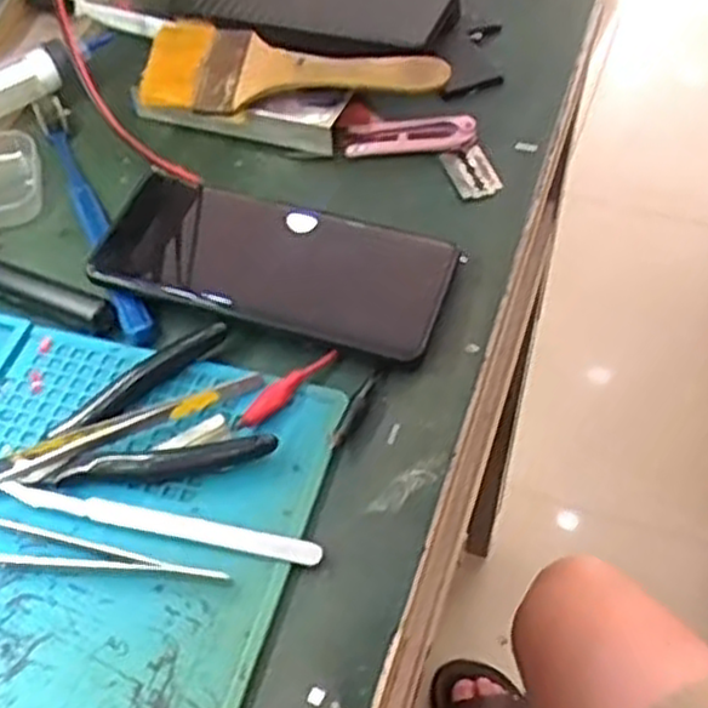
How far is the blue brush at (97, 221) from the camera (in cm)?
46.2
